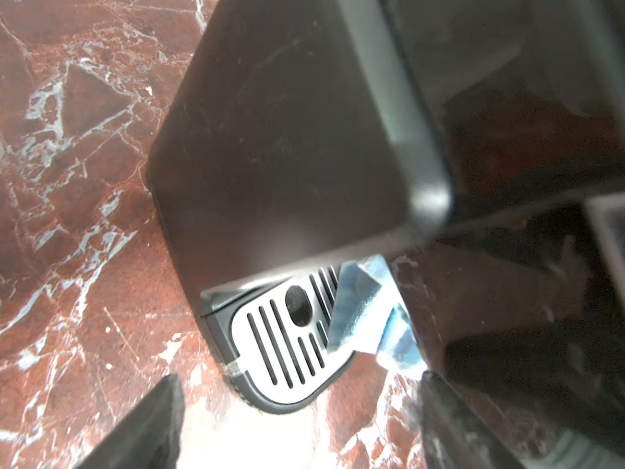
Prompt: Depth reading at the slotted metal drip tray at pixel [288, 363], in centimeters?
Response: 21.5 centimeters.

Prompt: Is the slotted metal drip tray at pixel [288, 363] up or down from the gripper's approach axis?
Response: Down.

